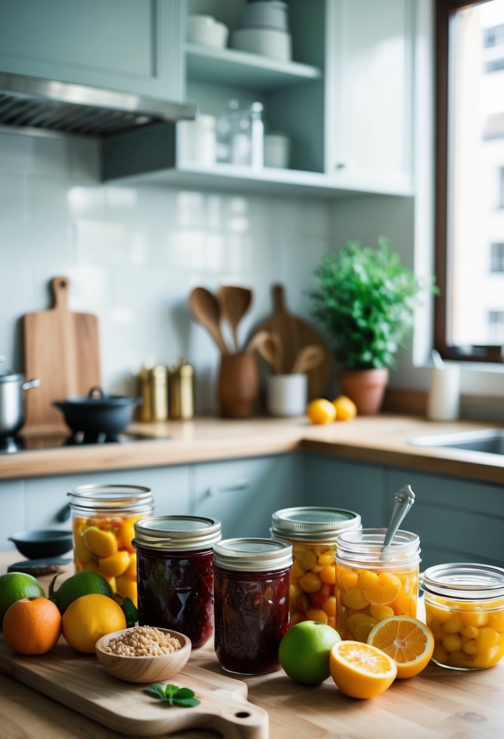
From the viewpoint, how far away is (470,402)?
10.5 feet

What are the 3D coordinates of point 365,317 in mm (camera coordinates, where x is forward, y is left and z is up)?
(3211, -410, 189)

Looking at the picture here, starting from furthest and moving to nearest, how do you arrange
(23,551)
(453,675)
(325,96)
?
(325,96), (23,551), (453,675)

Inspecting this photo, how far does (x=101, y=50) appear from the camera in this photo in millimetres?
2502

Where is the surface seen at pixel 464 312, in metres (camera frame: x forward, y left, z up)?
(3.45, -0.83, 0.22)

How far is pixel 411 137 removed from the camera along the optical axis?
334 cm

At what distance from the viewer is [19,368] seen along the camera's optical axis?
2873mm

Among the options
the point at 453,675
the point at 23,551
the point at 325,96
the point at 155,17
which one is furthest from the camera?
the point at 325,96

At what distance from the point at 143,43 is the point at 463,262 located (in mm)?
1525

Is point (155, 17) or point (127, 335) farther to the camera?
point (127, 335)

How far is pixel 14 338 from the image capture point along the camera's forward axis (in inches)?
113

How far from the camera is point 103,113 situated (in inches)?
104

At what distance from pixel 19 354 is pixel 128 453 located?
67 cm

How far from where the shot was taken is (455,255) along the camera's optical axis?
345cm

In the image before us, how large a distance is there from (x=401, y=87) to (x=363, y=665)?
277 cm

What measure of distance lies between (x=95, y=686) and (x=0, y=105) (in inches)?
78.9

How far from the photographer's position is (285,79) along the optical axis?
3.16 metres

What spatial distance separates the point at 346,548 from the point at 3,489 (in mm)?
1428

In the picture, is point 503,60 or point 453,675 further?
point 503,60

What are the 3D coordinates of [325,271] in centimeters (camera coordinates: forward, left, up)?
(329, -27, 36)

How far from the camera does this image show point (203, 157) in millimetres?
2770

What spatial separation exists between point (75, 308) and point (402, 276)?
120 cm

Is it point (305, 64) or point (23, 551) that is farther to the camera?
point (305, 64)
